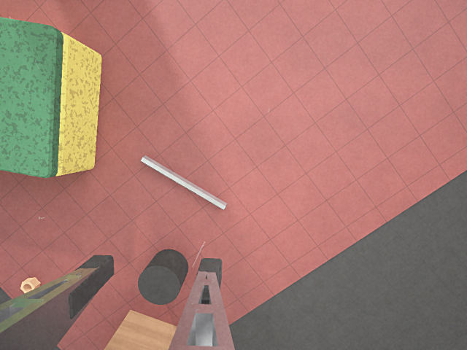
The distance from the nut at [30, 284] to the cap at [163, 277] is 10.7 cm.
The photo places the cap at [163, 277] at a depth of 14.0 cm.
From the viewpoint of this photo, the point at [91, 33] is 14.0 cm away.
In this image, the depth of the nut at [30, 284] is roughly 16.4 cm.
